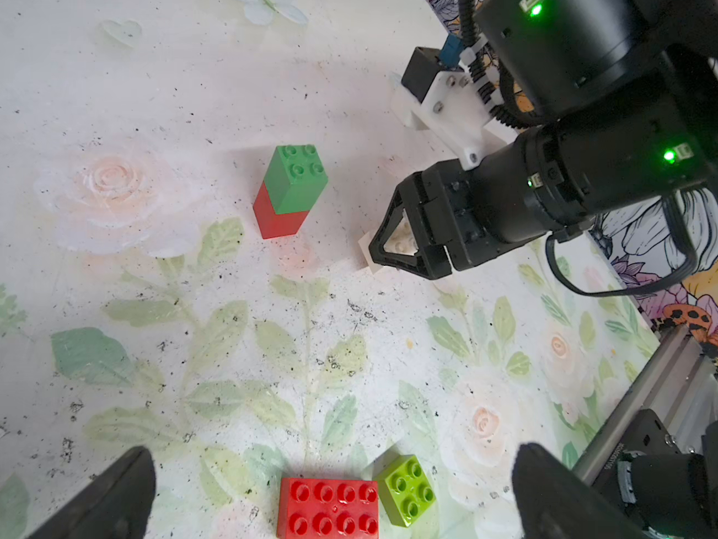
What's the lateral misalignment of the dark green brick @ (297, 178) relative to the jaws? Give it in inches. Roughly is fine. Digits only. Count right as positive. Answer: -1
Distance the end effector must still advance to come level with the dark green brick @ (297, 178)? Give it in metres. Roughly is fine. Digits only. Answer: 0.20
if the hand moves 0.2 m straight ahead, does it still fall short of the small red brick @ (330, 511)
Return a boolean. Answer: false
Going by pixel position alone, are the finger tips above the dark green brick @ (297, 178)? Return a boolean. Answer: false
